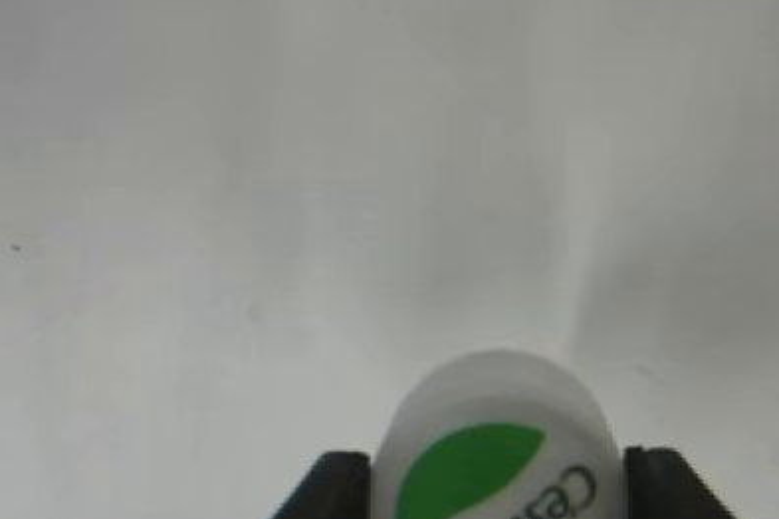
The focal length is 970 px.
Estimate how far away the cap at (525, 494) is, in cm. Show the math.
Actual size ≈ 2.7 cm
Endpoints: (371, 494), (623, 494)
Size in the image = 623 − 371 = 252 px
Distance from the camera = focal length × actual size / size in the image = 970 × 2.7 / 252 = 10.4 cm
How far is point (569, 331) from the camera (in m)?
0.132
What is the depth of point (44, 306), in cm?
14.0
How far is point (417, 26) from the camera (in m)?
0.124
